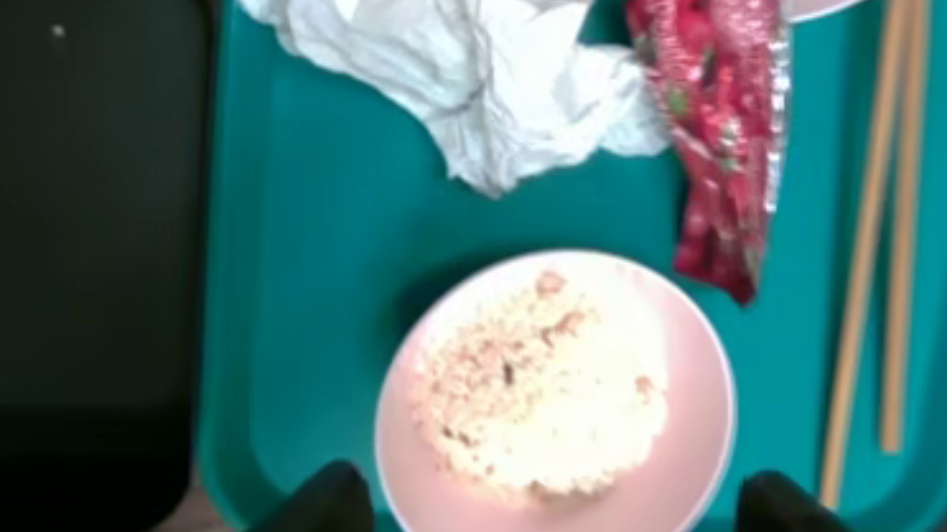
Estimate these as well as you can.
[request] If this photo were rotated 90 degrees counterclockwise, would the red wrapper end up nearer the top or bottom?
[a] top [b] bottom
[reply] [a]
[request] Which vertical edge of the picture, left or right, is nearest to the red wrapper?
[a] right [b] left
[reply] [a]
